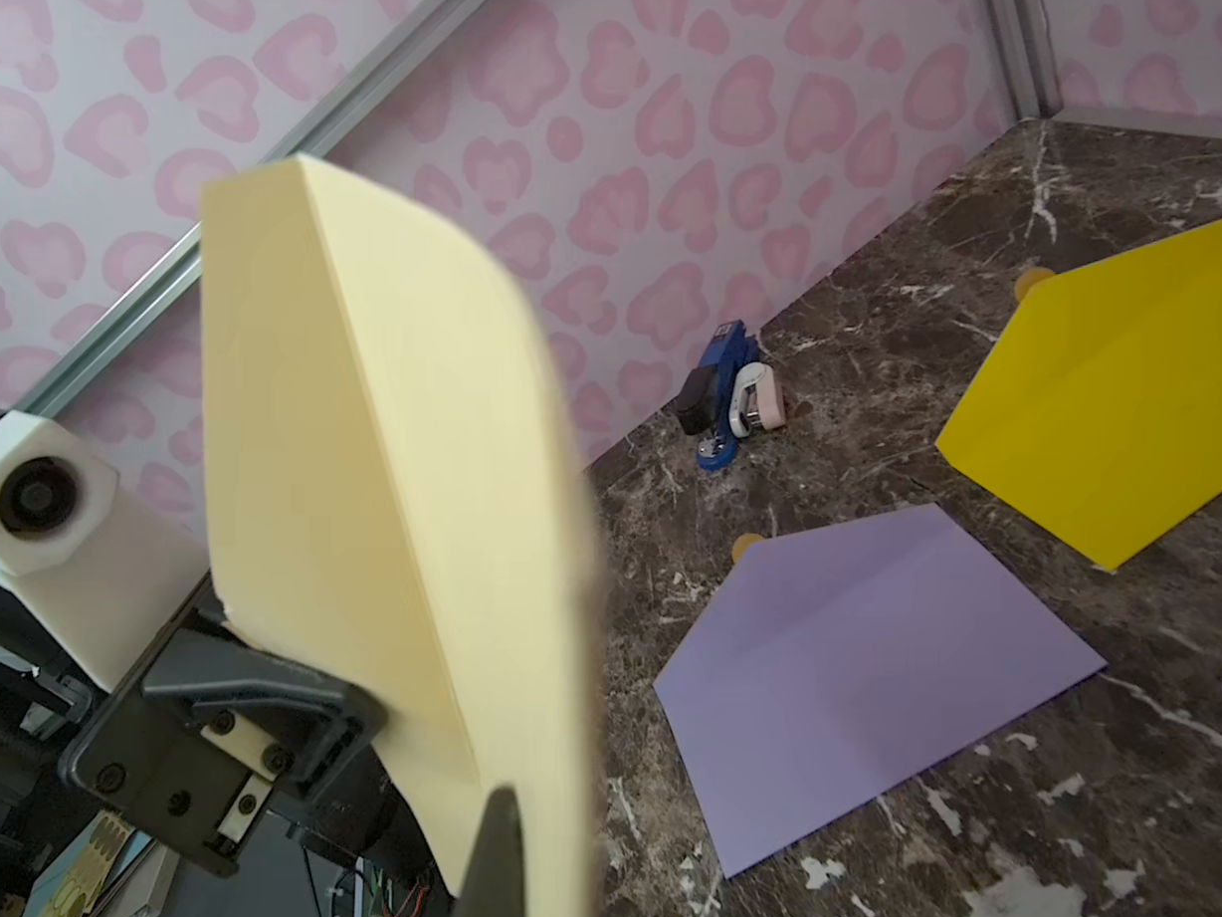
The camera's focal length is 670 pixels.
Operator: Moving rightward in the image from the purple envelope near <869, 645>, is the gripper heading away from or toward the yellow envelope near <1187, 350>?
Robot: toward
Operator: A gripper sweeps horizontally across the image from the left edge to the right edge. Which does it pass first, the purple envelope near <869, 645> or the yellow envelope near <1187, 350>?
Robot: the purple envelope
